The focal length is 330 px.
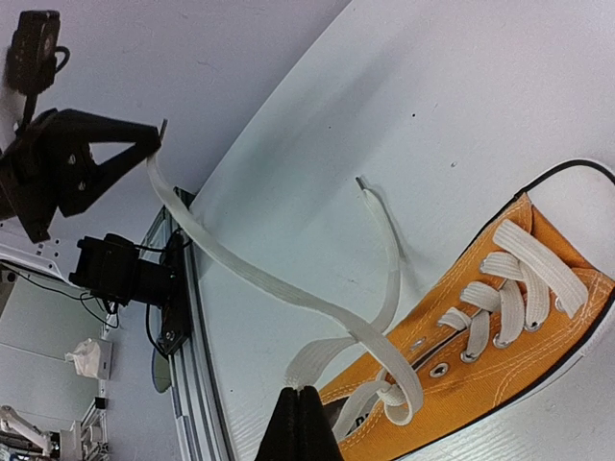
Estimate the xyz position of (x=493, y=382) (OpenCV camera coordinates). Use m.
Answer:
(0.090, 0.070, 0.125)

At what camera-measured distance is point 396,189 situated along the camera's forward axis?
0.832 ft

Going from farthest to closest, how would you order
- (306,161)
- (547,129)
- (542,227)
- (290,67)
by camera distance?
1. (290,67)
2. (306,161)
3. (547,129)
4. (542,227)

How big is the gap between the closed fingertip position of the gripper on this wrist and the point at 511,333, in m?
0.09

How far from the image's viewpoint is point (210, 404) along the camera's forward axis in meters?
0.33

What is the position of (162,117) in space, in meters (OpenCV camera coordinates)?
(-0.220, -0.182, 0.478)

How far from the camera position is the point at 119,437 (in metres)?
0.52

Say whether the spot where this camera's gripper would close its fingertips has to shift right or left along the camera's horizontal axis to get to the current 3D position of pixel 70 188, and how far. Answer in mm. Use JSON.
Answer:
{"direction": "left", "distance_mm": 159}

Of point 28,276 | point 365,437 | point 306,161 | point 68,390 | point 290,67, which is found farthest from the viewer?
point 68,390

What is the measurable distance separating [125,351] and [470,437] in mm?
666

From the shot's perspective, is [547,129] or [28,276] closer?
[547,129]

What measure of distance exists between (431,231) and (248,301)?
0.21 metres

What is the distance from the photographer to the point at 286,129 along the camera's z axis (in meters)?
0.41

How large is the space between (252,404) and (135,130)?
26.5 centimetres

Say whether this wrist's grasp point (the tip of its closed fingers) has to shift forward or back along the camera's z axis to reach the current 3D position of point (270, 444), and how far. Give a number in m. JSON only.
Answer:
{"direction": "back", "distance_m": 0.030}

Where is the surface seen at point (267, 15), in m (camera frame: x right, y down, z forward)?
(-0.049, -0.318, 0.416)

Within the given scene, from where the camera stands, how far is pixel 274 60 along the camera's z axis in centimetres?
46.7

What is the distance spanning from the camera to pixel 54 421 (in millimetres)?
1740

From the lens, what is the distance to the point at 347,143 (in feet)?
1.03

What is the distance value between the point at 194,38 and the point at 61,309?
1.30 m

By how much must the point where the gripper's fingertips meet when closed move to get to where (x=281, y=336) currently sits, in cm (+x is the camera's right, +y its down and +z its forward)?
(-2.0, 4.6, 20.2)

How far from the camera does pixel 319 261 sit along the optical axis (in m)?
0.29

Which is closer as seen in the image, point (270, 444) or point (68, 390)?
point (270, 444)

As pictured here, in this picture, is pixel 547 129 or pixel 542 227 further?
pixel 547 129

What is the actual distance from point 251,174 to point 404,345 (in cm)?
33.7

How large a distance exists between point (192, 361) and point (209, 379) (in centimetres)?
3.7

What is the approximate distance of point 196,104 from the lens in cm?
48.1
